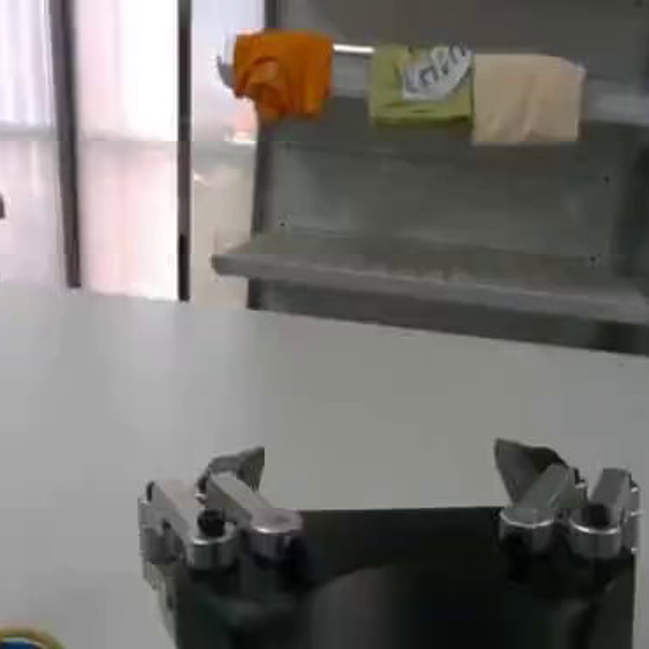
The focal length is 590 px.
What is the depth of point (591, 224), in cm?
144.3
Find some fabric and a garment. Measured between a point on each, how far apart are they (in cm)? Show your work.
Fabric: pixel (283, 59), depth ≈ 106.5 cm
Garment: pixel (420, 78), depth ≈ 105.7 cm
Difference in the image plane ≈ 25.4 cm
Depth difference = 106.5 − 105.7 = 0.8 cm
Distance = √(difference in the image plane² + depth difference²) = √(25.4² + 0.8²) = 25.4 cm
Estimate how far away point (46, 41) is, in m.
1.747
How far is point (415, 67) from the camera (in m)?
1.058
